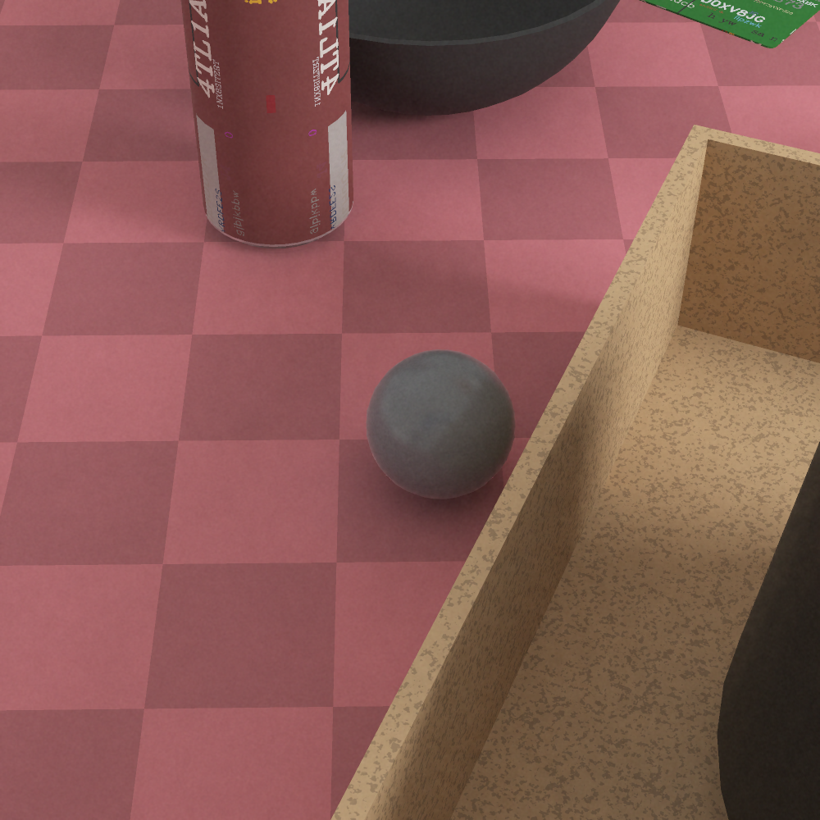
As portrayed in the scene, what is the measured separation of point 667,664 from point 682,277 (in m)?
0.135

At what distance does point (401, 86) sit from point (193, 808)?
0.276 meters

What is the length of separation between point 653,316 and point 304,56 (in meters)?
0.137

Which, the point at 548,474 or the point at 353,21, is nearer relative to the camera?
the point at 548,474

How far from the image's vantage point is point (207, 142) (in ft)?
1.691

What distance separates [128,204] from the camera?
557 millimetres

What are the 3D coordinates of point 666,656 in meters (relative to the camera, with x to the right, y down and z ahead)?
(0.068, 0.065, 0.411)

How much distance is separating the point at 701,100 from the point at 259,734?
0.330m

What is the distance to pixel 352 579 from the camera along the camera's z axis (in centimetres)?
43.3

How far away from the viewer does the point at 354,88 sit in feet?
1.846

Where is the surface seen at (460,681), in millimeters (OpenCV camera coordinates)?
(11, 60, 342)

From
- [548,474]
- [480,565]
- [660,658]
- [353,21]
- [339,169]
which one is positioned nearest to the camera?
[480,565]

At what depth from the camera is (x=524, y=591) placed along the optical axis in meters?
0.384

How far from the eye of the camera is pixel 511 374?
1.621ft

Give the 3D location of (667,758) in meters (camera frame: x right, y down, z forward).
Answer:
(0.064, 0.087, 0.388)

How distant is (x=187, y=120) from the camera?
596 mm

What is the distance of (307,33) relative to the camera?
481 millimetres

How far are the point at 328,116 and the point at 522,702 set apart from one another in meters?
0.209

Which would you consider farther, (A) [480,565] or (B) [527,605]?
(B) [527,605]

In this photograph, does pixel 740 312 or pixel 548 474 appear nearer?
pixel 548 474

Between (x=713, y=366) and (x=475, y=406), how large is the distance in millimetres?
102

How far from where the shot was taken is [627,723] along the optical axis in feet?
1.299

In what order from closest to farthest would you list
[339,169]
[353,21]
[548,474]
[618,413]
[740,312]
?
1. [548,474]
2. [618,413]
3. [740,312]
4. [339,169]
5. [353,21]
